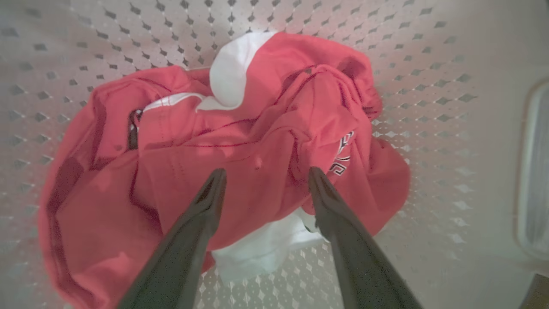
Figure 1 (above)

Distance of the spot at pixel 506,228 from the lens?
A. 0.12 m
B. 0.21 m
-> A. 0.12 m
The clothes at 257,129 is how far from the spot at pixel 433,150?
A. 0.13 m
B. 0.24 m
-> A. 0.13 m
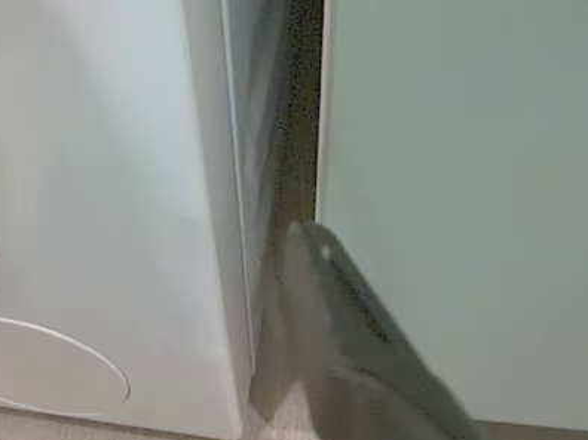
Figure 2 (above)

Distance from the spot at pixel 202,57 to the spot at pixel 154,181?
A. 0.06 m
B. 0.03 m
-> A. 0.06 m
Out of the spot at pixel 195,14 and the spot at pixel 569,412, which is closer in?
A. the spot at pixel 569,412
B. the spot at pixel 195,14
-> B. the spot at pixel 195,14
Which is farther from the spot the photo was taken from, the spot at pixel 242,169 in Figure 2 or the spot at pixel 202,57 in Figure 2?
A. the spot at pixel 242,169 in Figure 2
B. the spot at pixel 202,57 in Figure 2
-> A. the spot at pixel 242,169 in Figure 2
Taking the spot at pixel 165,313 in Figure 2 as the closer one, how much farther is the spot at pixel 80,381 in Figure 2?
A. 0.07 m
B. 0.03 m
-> A. 0.07 m
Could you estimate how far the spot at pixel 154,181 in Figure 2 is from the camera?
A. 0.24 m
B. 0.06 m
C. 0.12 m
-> A. 0.24 m
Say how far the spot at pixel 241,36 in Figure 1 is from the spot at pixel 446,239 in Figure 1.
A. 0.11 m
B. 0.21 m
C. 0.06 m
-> B. 0.21 m
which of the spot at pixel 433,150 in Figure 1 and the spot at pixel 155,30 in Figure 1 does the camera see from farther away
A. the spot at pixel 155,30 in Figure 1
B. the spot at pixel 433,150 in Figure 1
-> B. the spot at pixel 433,150 in Figure 1
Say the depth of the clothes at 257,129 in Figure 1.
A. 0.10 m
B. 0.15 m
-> B. 0.15 m
